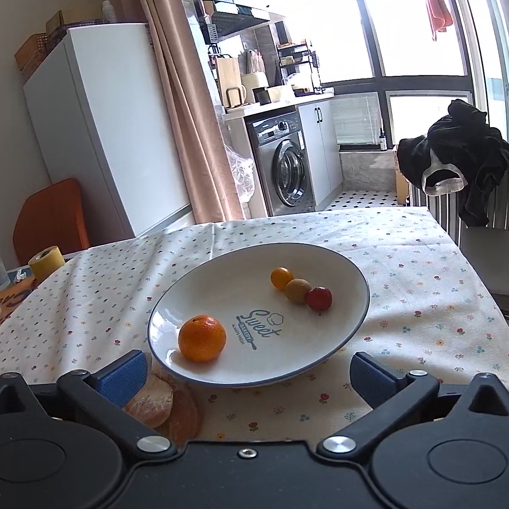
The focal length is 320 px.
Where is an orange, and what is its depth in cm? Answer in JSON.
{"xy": [201, 338], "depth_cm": 26.3}
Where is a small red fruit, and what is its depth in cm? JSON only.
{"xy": [319, 298], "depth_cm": 29.3}
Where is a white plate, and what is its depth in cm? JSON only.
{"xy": [276, 338], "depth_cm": 28.5}
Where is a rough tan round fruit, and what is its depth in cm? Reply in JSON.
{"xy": [298, 289], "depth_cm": 31.2}
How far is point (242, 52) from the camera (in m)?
2.262
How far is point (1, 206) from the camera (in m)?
1.079
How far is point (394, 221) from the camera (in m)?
0.441
